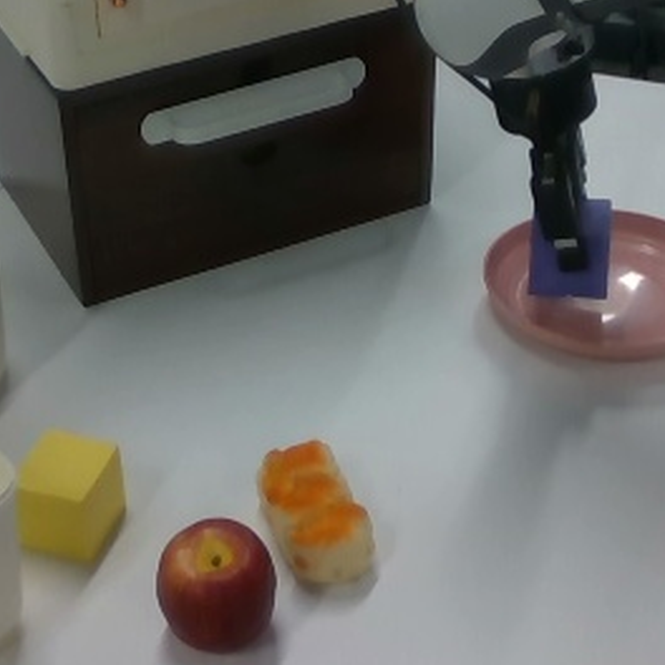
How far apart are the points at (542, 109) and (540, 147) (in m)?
0.032
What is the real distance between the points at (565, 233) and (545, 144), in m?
0.070
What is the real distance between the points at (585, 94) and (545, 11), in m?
0.239
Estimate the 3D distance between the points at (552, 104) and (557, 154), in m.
0.041
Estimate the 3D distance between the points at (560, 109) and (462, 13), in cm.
20.0
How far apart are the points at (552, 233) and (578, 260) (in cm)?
4.2
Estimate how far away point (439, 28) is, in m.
1.007
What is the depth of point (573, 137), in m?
1.200
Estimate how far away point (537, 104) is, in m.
1.145
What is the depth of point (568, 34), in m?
1.013
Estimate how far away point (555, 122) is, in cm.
115.0
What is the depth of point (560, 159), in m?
1.160
